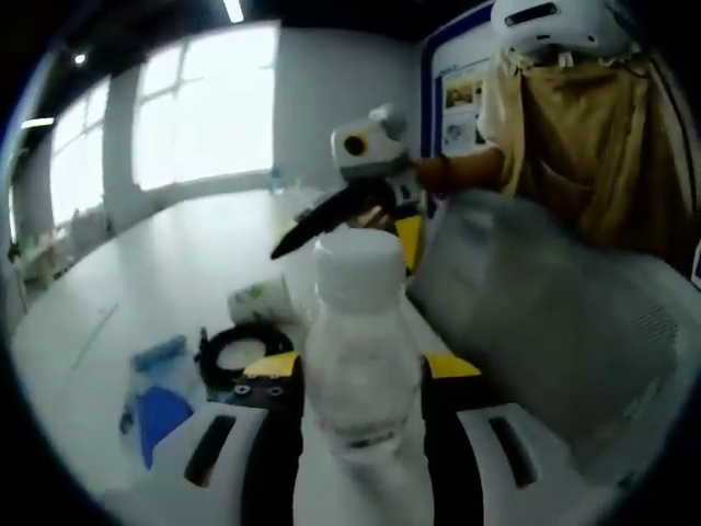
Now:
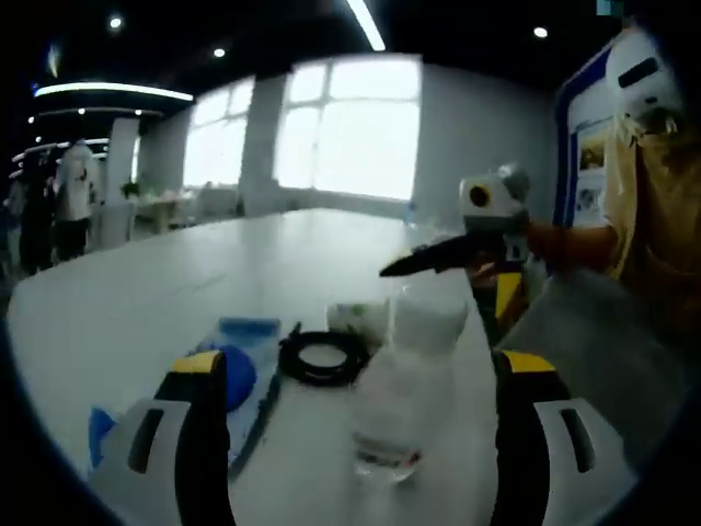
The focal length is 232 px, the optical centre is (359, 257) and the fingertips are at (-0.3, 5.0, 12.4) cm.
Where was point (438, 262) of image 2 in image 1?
[327, 223]
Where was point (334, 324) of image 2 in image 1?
[239, 316]
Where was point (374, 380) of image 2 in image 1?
[324, 359]
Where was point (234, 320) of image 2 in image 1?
[146, 354]
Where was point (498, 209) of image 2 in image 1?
[378, 154]
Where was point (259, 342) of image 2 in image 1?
[175, 368]
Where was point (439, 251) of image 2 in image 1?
[324, 212]
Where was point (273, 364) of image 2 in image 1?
[199, 385]
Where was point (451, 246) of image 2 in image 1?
[334, 202]
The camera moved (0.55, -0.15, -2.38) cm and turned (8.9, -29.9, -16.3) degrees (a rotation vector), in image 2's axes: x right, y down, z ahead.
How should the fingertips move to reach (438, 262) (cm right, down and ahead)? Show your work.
Match in image 1: (327, 223)
Lens distortion: too large to triangulate
Depth by eye ≈ 26.9 cm
Right of the camera ≈ 9.6 cm
Down from the camera ≈ 0.7 cm
From the fingertips = (right, down, depth) - fingertips = (9.6, 0.7, 26.9) - (-0.3, 5.0, 12.4) = (9.9, -4.3, 14.5) cm
Between the fingers? no
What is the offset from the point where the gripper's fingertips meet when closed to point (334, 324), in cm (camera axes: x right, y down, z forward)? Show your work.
Match in image 1: (239, 316)
Lens distortion: too large to triangulate
Depth by eye ≈ 31.8 cm
Right of the camera ≈ -3.5 cm
Down from the camera ≈ 9.6 cm
From the fingertips = (right, down, depth) - fingertips = (-3.5, 9.6, 31.8) - (-0.3, 5.0, 12.4) = (-3.2, 4.6, 19.4) cm
Between the fingers? no
